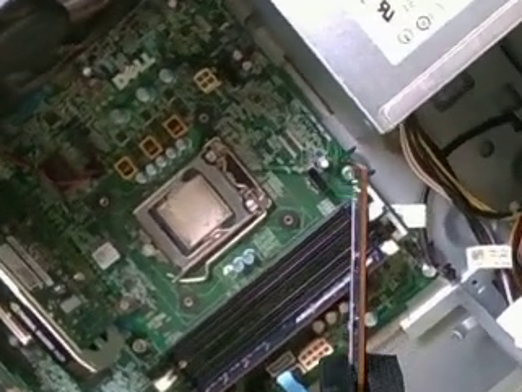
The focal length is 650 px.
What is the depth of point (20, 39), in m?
0.259
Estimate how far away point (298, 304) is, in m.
0.361
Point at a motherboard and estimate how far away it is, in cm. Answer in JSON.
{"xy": [145, 223], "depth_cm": 36.6}
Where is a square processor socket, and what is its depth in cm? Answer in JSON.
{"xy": [213, 200], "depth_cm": 36.5}
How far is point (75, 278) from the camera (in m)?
0.345
